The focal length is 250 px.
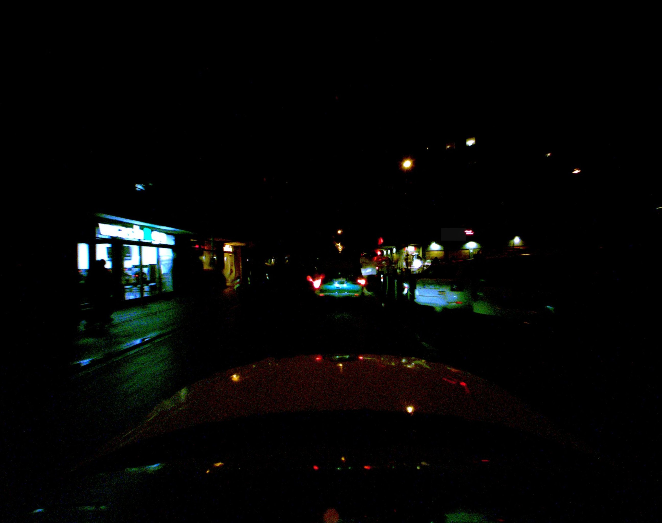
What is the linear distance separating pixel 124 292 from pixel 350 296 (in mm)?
6589

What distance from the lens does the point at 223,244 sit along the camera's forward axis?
16.6 meters

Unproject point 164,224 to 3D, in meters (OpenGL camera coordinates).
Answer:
(-6.73, 1.39, -9.72)

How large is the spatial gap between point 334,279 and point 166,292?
8.18 m

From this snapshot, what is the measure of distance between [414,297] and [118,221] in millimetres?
10036

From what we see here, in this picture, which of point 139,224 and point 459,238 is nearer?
point 139,224

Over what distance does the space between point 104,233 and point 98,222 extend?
79cm

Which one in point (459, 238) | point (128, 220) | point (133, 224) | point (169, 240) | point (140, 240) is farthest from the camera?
point (459, 238)

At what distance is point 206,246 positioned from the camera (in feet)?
48.2

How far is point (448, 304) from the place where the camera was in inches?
243

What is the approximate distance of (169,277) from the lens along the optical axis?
11.9m

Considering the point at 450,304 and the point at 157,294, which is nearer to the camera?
the point at 450,304

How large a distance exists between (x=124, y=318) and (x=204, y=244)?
805 centimetres

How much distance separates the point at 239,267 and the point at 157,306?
428 inches

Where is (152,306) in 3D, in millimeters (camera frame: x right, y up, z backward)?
(-6520, -1648, -8834)

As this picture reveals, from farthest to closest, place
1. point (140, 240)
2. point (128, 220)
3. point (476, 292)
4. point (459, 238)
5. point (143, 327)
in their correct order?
point (459, 238) > point (140, 240) > point (128, 220) > point (143, 327) > point (476, 292)

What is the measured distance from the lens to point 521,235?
1095 inches

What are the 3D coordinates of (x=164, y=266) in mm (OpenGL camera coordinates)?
(-7928, -287, -11456)

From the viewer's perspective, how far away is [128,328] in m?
6.08

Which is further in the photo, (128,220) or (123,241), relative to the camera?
(123,241)

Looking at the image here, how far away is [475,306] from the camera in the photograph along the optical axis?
425 cm

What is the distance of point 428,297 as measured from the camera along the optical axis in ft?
21.7

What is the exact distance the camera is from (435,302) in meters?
6.41
